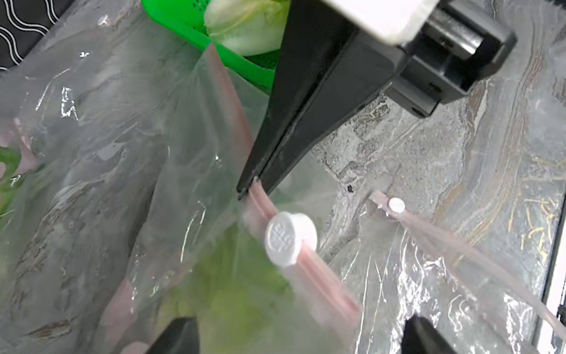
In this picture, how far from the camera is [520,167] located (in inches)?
14.78

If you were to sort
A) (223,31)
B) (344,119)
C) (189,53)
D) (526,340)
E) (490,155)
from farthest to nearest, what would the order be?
1. (189,53)
2. (223,31)
3. (490,155)
4. (526,340)
5. (344,119)

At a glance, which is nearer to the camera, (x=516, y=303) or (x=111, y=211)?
(x=516, y=303)

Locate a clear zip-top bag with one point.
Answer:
(202, 169)

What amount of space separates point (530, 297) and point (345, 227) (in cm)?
17.4

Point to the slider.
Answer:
(290, 239)

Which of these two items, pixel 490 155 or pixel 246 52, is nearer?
pixel 490 155

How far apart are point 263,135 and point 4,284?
0.436 meters

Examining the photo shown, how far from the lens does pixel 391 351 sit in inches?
13.81

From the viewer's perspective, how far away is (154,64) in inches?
20.44

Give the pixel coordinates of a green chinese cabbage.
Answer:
(232, 309)

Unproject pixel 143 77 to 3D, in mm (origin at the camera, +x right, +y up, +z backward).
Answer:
(-189, 129, -516)

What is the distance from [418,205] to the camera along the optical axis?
0.386 m

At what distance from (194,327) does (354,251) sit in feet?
0.981

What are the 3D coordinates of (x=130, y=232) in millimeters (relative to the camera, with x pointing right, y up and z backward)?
(-167, -54, -440)

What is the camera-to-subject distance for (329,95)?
138mm

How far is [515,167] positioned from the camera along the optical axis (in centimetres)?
37.6

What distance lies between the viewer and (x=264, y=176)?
166 mm

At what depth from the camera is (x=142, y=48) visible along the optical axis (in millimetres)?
535

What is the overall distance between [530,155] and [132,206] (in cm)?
43.5
